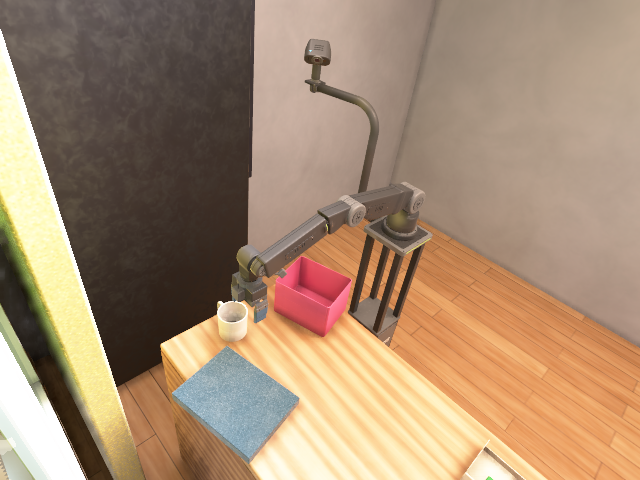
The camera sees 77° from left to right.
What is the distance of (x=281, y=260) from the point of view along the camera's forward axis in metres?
1.041

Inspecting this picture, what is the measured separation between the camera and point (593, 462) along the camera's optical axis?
1818 millimetres

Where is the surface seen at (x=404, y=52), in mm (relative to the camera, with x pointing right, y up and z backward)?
(552, 1224, -2626)

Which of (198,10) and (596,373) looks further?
(596,373)

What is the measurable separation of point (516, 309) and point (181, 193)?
2150 millimetres

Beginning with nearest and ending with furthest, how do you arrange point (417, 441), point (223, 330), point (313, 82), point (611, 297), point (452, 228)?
point (417, 441), point (223, 330), point (313, 82), point (611, 297), point (452, 228)

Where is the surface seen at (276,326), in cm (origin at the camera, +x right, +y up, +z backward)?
(-14.1, -28.0, -130.3)

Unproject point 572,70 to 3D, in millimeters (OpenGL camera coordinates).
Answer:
(1370, 920, -2184)

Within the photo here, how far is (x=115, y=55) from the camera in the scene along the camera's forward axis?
1.136 meters

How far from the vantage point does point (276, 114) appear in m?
2.142

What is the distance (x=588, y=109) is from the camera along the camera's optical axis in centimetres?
219.3

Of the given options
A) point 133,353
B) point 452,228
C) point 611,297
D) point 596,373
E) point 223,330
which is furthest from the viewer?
point 452,228

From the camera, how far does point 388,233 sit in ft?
4.730

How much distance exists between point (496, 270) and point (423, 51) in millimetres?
1609

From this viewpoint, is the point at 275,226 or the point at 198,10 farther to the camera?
the point at 275,226

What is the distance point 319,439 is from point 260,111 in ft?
5.203

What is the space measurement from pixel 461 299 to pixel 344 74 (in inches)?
61.60

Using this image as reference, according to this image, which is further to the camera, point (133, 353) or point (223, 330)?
point (133, 353)

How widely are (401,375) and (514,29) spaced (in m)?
2.146

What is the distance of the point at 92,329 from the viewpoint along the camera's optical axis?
0.917 meters

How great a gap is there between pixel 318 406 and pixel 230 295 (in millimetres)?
1071

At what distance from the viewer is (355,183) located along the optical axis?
3.017 meters

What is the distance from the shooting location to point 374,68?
2.501 m
